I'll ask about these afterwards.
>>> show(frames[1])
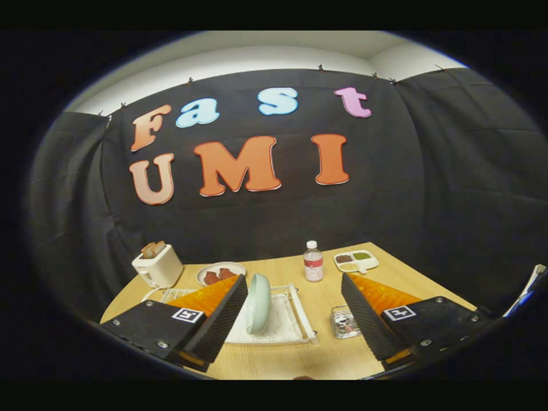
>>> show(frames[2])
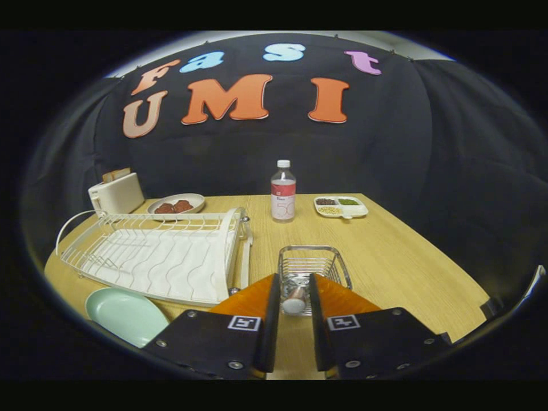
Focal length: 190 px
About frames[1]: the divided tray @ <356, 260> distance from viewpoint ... 62.0 centimetres
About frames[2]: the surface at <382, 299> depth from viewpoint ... 22.7 centimetres
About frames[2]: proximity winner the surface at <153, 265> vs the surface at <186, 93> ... the surface at <153, 265>
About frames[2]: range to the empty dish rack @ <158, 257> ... 34.5 centimetres
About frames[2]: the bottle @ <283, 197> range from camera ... 44.7 centimetres
